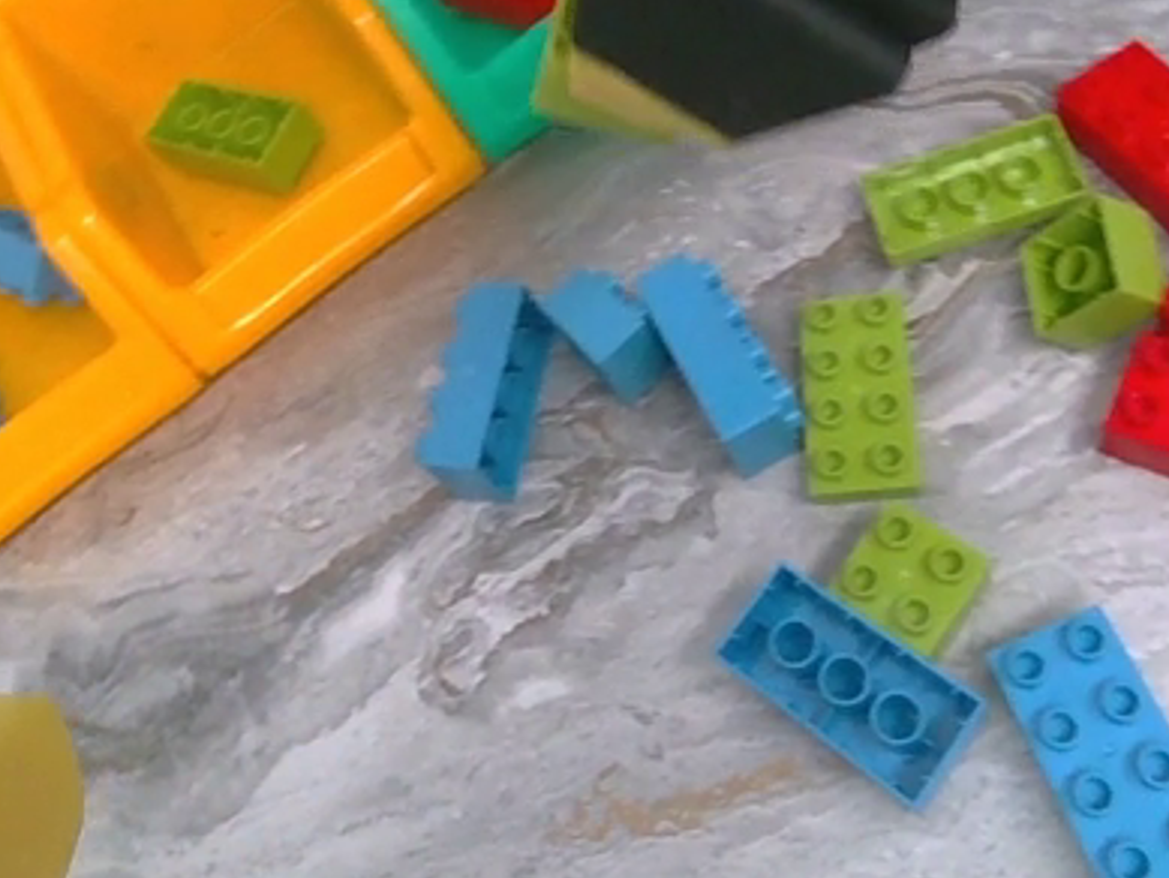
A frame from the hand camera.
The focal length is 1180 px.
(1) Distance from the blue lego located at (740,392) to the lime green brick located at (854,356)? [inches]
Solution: 1.7
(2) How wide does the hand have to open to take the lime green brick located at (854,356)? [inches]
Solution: 1.3
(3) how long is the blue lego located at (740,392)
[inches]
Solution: 2.7
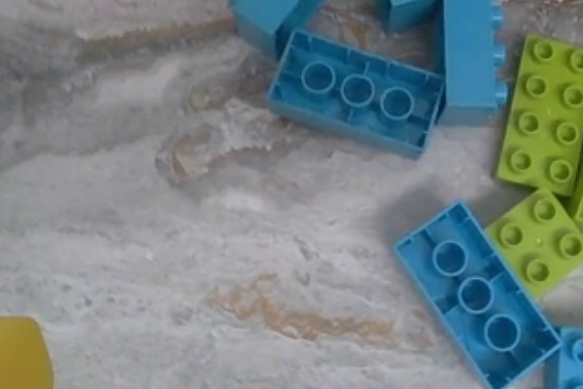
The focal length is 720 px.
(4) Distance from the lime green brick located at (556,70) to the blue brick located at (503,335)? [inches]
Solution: 4.3
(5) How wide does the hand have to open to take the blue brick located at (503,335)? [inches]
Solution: 1.2
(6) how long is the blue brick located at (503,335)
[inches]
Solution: 2.5
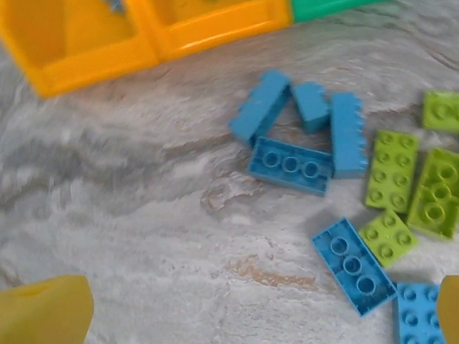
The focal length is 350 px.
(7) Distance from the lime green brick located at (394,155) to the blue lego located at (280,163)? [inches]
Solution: 3.6
